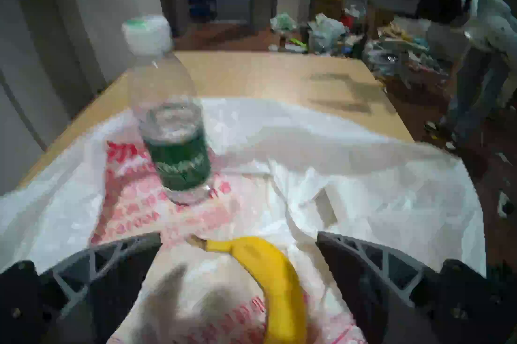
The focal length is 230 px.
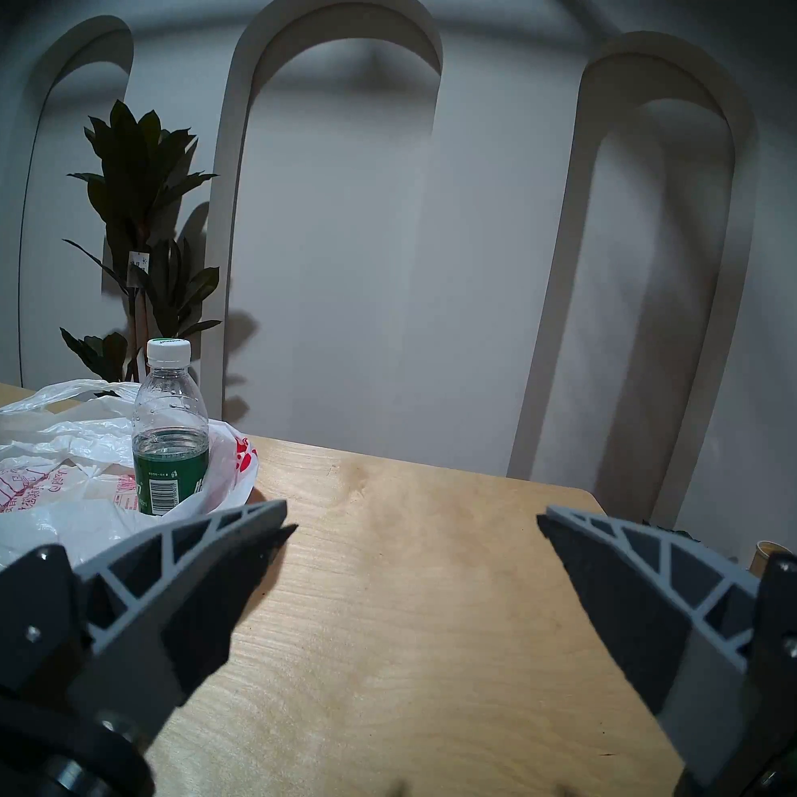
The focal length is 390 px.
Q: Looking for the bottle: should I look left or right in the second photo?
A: Left.
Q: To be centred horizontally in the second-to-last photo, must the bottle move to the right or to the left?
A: Right.
